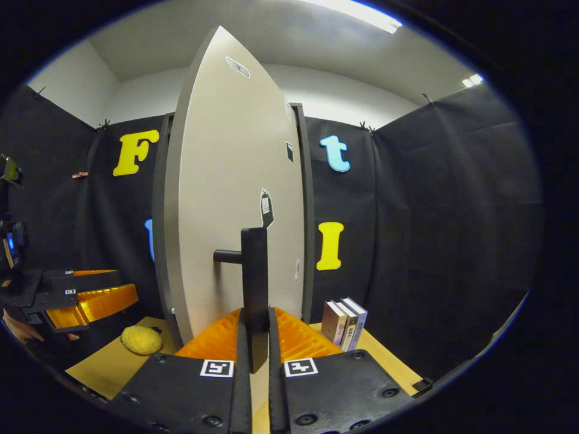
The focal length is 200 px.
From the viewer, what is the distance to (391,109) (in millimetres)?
1344

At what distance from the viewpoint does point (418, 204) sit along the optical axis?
82.5cm

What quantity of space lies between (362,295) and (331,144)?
104.5 centimetres

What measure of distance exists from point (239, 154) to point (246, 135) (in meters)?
0.033

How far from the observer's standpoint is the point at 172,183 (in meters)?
0.095

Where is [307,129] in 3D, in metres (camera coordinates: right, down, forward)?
(0.133, -0.603, 1.073)

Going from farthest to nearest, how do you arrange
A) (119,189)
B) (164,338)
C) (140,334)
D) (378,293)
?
1. (378,293)
2. (119,189)
3. (164,338)
4. (140,334)

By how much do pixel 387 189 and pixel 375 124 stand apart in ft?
2.162

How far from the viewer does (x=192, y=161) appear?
0.340 feet

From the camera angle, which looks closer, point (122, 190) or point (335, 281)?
point (122, 190)

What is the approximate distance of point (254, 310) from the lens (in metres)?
0.106

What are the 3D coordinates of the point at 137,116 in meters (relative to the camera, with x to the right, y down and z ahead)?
(-0.916, -0.760, 0.771)

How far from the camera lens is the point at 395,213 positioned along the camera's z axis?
3.158 feet

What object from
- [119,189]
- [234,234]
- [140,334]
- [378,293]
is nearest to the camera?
[234,234]

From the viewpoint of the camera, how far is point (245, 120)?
0.171m

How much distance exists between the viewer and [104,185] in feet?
2.142

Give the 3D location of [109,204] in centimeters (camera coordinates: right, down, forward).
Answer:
(-90.5, -8.6, 65.9)

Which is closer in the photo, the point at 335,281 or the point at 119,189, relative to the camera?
the point at 119,189

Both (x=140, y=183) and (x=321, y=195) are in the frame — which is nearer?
(x=140, y=183)

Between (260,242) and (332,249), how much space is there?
96.4 cm

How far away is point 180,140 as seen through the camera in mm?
95

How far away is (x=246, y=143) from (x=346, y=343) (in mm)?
691

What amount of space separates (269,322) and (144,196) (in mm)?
924
